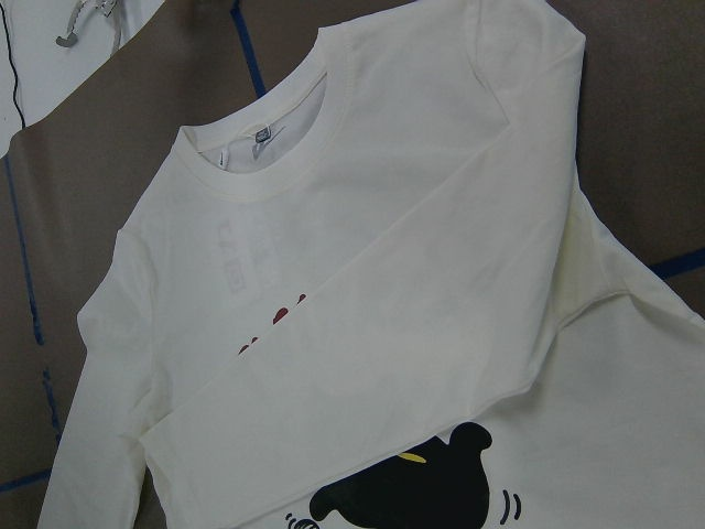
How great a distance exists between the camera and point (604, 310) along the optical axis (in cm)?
30.7

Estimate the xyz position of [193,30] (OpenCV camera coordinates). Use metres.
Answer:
(-0.155, -0.225, 0.491)

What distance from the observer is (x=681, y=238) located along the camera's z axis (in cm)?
29.1

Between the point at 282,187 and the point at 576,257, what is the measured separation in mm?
239

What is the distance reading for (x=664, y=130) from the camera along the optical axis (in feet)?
0.975

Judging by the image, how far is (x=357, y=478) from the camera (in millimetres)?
386

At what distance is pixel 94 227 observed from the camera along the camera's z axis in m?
0.558

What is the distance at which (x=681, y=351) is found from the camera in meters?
0.287

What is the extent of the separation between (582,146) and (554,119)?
0.98 inches

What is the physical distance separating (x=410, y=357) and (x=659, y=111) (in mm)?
220

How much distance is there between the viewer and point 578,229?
1.033 feet

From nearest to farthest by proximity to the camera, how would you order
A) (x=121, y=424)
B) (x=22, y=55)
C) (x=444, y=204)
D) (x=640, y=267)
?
1. (x=640, y=267)
2. (x=444, y=204)
3. (x=121, y=424)
4. (x=22, y=55)

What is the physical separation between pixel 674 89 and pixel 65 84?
795mm

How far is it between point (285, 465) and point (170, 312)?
0.610 feet

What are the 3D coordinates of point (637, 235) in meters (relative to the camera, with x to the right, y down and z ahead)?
(0.168, -0.016, 0.301)

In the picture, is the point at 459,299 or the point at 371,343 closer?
the point at 459,299

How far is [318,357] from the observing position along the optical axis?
0.405 metres

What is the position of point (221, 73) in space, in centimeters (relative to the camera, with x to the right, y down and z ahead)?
(-12.2, -17.6, 47.2)

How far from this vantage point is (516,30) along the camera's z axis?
1.120ft

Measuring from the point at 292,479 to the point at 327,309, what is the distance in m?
0.143

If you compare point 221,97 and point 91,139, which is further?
point 91,139

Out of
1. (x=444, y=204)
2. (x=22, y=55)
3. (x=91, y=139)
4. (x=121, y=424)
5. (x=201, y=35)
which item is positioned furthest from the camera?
(x=22, y=55)
